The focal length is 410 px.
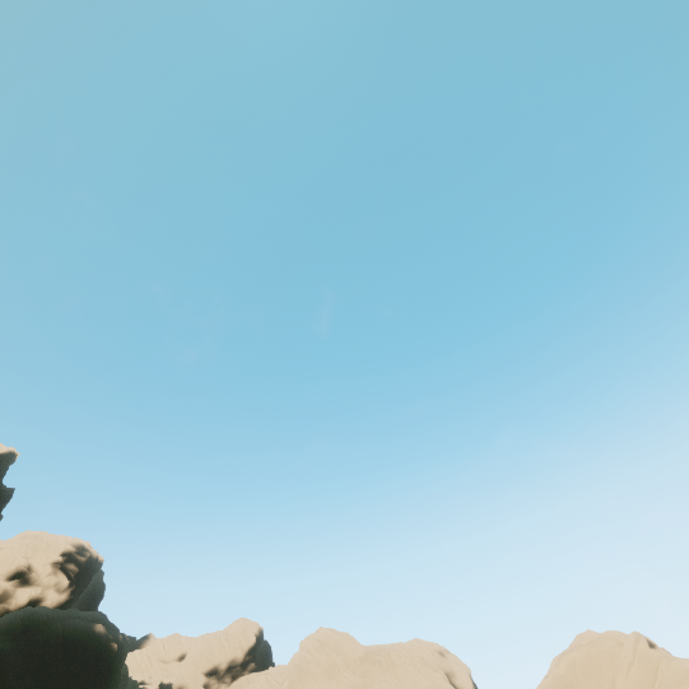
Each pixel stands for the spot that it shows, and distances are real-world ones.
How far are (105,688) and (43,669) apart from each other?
15.8 feet

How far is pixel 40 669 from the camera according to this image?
110 feet

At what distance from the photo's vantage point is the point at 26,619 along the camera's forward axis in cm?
3840

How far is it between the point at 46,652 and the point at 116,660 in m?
5.39

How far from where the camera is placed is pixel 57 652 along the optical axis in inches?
1370

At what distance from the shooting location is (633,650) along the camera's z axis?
1852 cm

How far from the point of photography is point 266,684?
80.0 m

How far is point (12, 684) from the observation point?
102 feet

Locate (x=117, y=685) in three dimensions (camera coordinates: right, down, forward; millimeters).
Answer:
(-18877, 28823, 36952)

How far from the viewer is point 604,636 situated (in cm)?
2084

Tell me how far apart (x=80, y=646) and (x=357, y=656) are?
60.3m

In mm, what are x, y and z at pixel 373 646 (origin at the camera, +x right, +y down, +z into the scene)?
(6372, 57144, 79450)

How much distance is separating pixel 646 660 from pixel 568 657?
5.07 metres

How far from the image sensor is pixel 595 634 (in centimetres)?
2130

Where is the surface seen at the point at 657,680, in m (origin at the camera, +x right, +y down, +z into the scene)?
(13.23, 13.96, 16.69)

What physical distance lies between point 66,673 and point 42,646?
160 inches

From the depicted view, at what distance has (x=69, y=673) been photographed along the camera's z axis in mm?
33105
